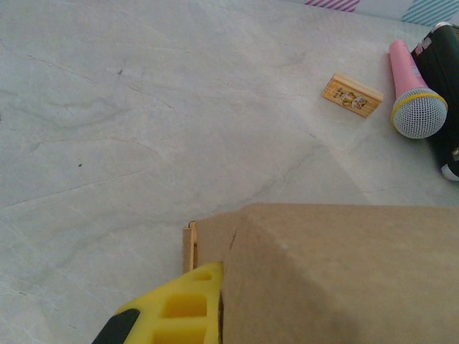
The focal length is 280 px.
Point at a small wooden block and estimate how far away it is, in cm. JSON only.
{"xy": [346, 92], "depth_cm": 31.5}
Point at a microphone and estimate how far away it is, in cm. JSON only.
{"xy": [419, 110], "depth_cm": 29.0}
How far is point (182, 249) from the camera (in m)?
0.21
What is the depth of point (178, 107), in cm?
28.2
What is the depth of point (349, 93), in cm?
31.4
